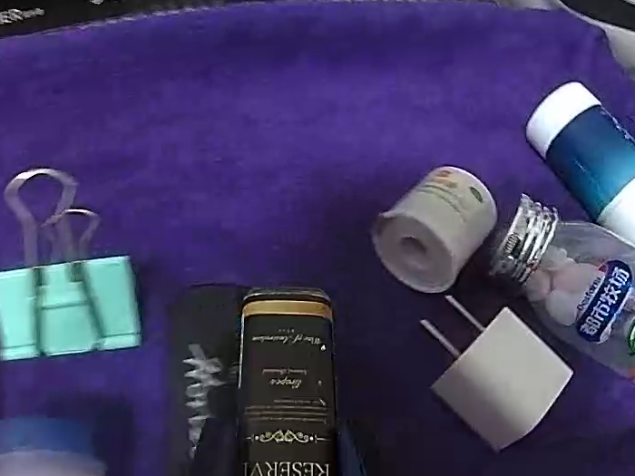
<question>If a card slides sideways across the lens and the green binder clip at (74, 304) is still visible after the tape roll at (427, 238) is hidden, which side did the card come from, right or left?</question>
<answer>Right</answer>
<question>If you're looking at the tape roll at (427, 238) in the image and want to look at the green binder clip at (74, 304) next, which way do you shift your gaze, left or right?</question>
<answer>Left</answer>
